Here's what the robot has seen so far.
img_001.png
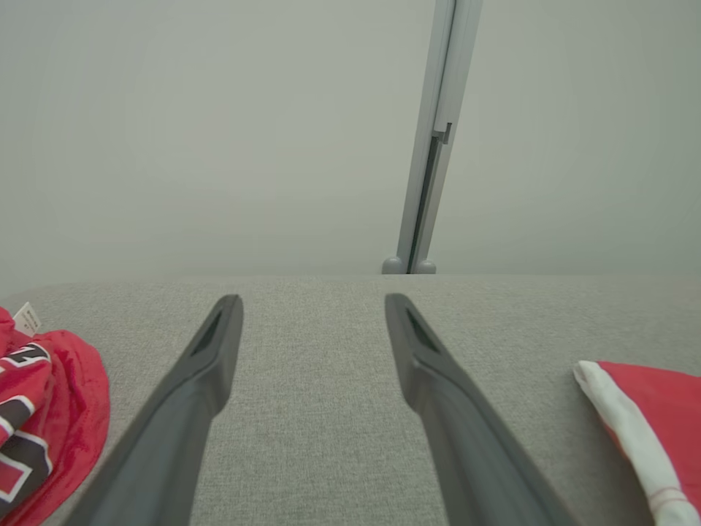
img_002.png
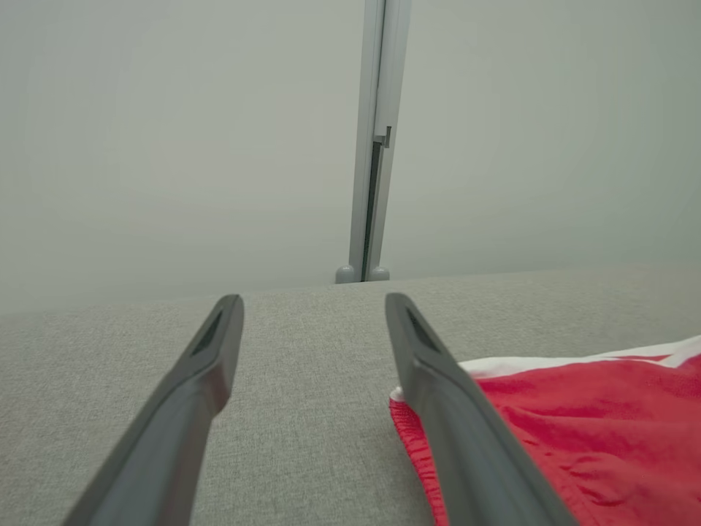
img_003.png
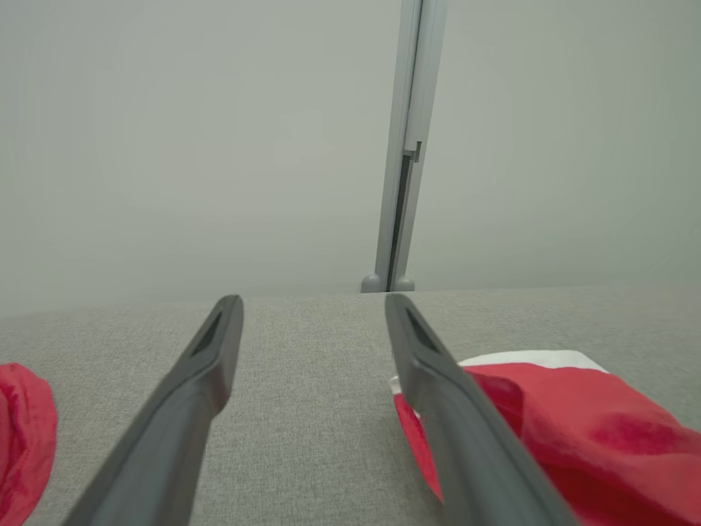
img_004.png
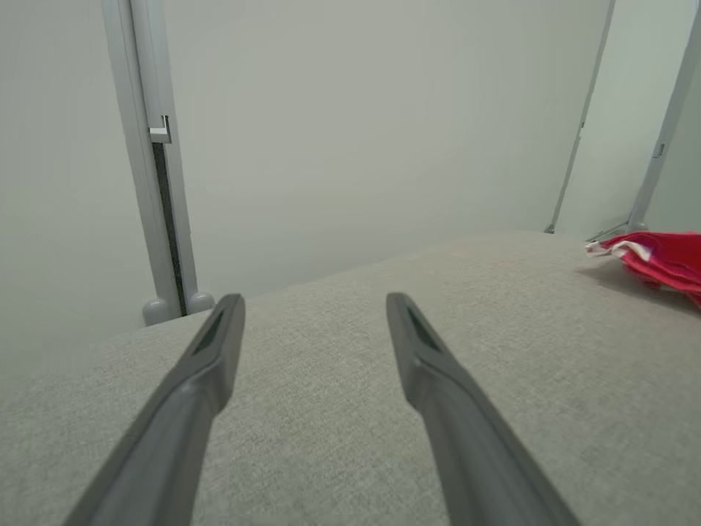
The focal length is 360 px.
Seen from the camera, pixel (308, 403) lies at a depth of 18.1 centimetres.
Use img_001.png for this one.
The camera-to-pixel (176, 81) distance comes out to 55.9 centimetres.
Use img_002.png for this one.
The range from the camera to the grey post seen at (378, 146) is 65.0 centimetres.
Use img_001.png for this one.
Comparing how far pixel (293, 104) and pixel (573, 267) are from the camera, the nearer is pixel (293, 104).
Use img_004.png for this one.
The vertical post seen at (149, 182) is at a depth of 48.0 centimetres.
